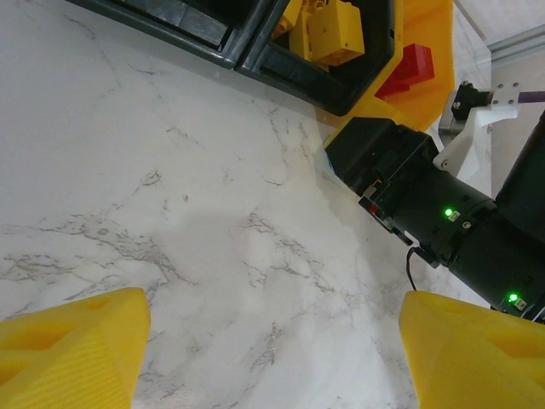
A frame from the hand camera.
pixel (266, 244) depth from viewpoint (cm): 27.6
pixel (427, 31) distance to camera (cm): 37.0
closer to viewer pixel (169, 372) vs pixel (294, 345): pixel (169, 372)
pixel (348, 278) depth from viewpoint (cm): 34.2
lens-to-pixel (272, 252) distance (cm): 27.9
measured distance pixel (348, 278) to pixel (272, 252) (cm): 10.6
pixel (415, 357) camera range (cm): 8.6
